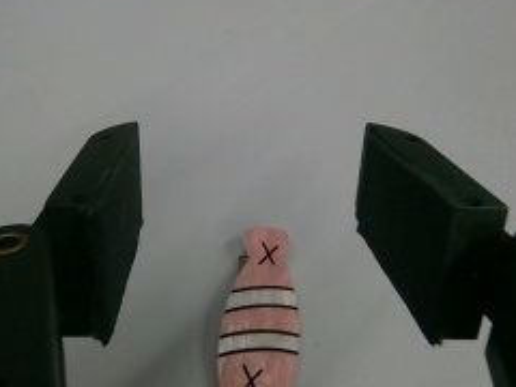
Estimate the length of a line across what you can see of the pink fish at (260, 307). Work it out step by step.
Physical span ~ 2.0 cm
Opposite edges: (226, 307), (295, 307)
Apparent span = 295 - 226 = 69 px
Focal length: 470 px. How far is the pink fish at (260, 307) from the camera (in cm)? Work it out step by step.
Distance = focal length * physical span / apparent span = 470 * 2.0 / 69 = 13.6 cm
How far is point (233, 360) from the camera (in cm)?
12.7
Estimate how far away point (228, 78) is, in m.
0.21
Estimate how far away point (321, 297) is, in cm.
14.9
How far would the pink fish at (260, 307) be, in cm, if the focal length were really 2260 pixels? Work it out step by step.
Distance = focal length * physical span / apparent span = 2260 * 2.0 / 69 = 65.5 cm
